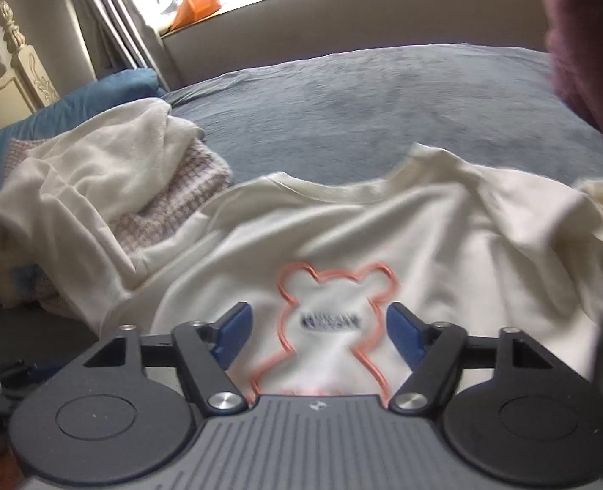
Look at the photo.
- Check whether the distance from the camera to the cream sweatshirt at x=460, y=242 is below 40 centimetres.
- Yes.
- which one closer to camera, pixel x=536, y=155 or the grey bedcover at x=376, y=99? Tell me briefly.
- Pixel x=536, y=155 is closest.
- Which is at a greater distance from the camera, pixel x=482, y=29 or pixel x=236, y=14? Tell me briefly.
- Farther: pixel x=236, y=14
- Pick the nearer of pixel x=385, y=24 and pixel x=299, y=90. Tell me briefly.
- Pixel x=299, y=90, I think.
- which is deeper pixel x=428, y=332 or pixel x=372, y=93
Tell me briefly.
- Pixel x=372, y=93 is the more distant one.
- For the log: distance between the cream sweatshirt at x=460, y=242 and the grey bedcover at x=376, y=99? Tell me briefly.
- Approximately 33.0 centimetres.
